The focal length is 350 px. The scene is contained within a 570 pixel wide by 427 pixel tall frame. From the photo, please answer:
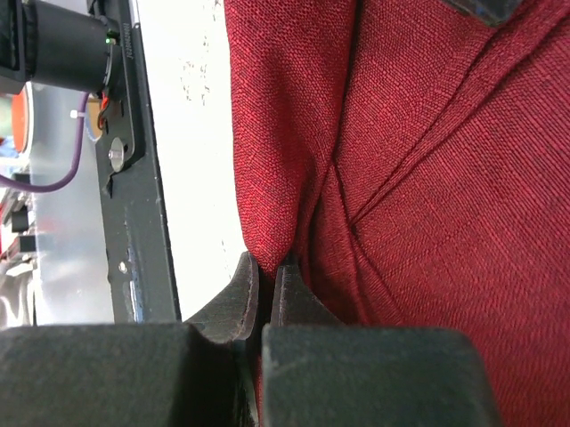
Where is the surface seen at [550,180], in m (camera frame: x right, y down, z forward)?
(0.070, -0.009, 0.091)

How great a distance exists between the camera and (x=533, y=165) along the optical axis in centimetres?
9.4

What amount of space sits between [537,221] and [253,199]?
3.42 inches

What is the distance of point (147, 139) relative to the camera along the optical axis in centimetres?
27.9

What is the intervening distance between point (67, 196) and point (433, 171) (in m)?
0.493

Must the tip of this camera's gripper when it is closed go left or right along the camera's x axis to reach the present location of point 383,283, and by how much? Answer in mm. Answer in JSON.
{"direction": "right", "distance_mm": 40}

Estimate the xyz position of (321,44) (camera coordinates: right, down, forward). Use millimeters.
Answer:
(12, -59, 121)

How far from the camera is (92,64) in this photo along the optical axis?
285 mm

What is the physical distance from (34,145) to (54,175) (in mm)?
155

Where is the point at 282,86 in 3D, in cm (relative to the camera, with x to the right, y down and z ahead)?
(-0.2, -4.5, 12.3)

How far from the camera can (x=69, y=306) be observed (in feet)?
1.566

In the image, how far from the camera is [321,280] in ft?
0.450

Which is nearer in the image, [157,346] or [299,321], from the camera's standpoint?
[157,346]

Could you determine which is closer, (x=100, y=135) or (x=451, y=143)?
(x=451, y=143)

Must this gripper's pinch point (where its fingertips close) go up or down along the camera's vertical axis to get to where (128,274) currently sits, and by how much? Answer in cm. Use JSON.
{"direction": "down", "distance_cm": 3.3}

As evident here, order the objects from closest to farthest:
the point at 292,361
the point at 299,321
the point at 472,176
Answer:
the point at 292,361, the point at 299,321, the point at 472,176

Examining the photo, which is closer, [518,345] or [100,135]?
[518,345]

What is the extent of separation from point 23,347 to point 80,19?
0.330 m

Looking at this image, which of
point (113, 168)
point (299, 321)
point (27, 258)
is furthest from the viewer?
point (27, 258)

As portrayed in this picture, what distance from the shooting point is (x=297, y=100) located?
4.97 inches

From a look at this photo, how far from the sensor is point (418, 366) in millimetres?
31

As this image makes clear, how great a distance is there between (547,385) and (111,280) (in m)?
0.352

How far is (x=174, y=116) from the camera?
0.246 meters

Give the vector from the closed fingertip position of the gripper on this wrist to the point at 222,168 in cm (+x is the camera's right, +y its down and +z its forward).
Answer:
(-3.2, -4.7, 5.6)

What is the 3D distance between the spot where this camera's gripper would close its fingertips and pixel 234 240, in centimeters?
5.6

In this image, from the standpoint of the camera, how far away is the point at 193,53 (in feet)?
0.732

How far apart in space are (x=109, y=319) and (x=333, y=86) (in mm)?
340
